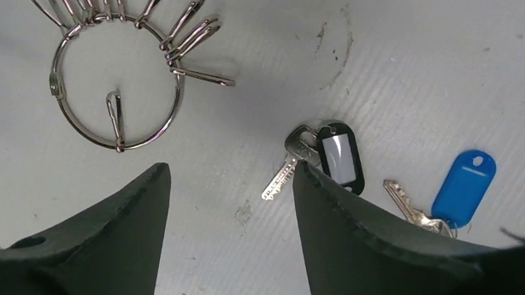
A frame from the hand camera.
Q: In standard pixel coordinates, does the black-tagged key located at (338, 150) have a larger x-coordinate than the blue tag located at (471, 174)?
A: no
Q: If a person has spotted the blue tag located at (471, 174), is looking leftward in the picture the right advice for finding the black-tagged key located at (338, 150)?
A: yes
